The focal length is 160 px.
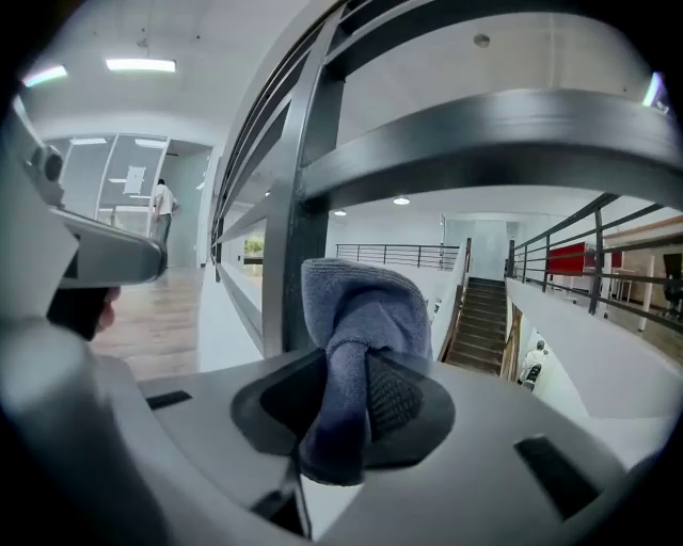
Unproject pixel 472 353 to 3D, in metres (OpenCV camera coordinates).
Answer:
(2.647, 1.739, 2.551)

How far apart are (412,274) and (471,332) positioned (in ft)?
10.422

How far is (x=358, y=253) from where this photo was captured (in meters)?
7.641

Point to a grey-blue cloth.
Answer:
(358, 340)

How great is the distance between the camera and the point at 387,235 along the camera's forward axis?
6998mm

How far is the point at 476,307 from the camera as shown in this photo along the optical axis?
10.576 ft

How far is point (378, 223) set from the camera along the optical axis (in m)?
7.297

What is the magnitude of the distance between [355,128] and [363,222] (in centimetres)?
465.0

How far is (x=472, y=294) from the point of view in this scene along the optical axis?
3.537m

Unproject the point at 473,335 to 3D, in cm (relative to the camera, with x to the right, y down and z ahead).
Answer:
(285.1, 146.0, 281.3)

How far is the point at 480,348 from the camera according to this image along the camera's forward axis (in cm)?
252.5

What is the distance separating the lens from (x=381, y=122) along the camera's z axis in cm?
321.2

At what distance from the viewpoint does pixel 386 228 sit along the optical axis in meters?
7.026
